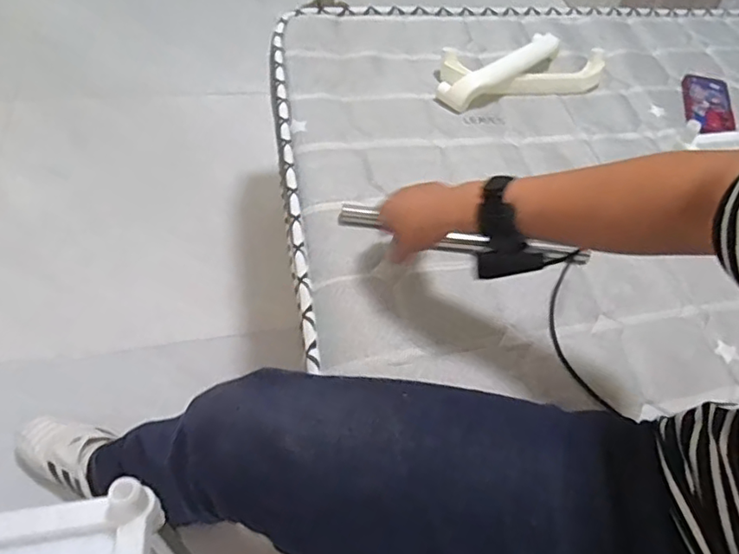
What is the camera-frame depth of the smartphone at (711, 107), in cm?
99.0
